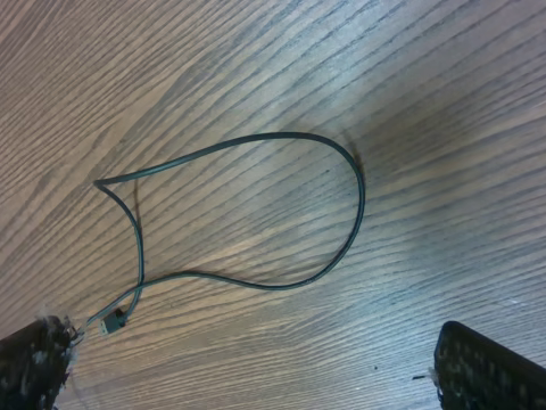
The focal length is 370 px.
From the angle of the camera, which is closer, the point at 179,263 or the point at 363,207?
the point at 363,207

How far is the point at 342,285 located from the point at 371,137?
103 mm

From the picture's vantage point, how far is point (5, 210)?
321 mm

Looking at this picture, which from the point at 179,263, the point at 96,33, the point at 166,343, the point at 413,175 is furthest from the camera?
the point at 166,343

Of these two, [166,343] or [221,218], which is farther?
[166,343]

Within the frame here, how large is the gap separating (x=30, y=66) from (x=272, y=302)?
0.254 metres

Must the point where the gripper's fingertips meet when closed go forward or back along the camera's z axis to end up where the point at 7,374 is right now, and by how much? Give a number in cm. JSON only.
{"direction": "back", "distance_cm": 2.9}

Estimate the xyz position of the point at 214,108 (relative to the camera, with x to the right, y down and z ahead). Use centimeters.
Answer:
(-3.9, -6.3, 24.1)

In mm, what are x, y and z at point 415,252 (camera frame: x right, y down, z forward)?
(90, 30, 238)

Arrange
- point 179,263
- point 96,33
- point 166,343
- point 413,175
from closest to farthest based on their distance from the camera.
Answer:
point 413,175, point 96,33, point 179,263, point 166,343

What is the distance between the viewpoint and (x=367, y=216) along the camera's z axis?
238 millimetres

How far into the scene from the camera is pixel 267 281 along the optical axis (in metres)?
0.272

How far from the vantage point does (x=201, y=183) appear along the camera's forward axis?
0.261 metres

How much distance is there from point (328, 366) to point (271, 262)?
93mm

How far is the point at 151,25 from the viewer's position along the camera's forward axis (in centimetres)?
23.5

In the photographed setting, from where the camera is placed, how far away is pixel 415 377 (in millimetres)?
266

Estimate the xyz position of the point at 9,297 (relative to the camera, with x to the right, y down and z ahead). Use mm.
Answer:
(-264, 93, 357)

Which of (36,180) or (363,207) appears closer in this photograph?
(363,207)

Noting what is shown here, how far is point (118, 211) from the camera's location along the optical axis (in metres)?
0.288

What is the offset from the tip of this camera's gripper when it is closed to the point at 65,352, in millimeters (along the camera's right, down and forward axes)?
(-46, 1, -8)

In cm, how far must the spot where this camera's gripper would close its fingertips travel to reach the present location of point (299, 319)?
19.0

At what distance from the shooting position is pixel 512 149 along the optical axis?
206 mm

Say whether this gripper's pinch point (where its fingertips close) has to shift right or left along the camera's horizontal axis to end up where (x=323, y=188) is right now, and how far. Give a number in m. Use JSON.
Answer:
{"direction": "right", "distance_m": 0.036}

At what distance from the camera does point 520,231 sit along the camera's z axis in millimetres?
218

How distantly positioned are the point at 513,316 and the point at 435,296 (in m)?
0.047

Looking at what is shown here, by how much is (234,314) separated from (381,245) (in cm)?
12.6
